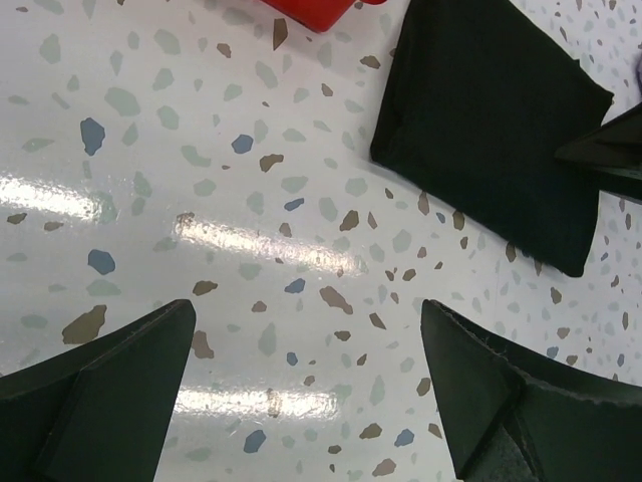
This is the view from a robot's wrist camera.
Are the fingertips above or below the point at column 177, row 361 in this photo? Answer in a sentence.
In the photo, the fingertips are above the point at column 177, row 361.
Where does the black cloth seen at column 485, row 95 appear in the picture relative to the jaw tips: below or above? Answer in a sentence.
The black cloth seen at column 485, row 95 appears above the jaw tips in the picture.
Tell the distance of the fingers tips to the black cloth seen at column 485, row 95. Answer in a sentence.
Right now, the black cloth seen at column 485, row 95 is 0.267 meters from the gripper tips.
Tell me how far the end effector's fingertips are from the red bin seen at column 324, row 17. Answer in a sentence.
The straight-line distance between the gripper tips and the red bin is 0.224 meters.
